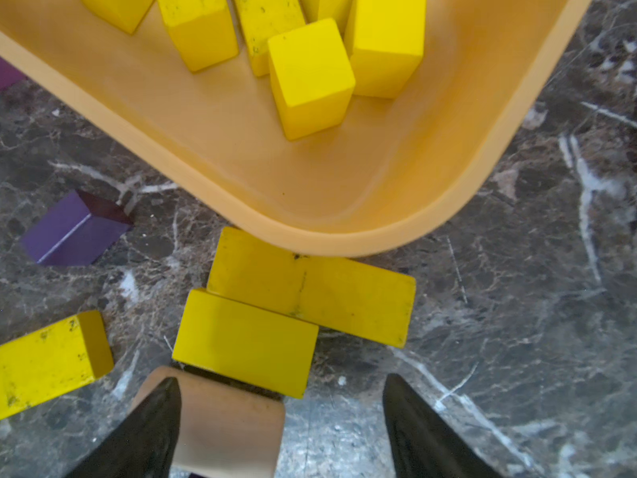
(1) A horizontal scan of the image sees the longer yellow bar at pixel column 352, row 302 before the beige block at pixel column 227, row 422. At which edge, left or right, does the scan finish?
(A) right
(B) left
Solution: B
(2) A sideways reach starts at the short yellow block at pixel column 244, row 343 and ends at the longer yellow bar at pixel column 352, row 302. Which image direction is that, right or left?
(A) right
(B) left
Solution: A
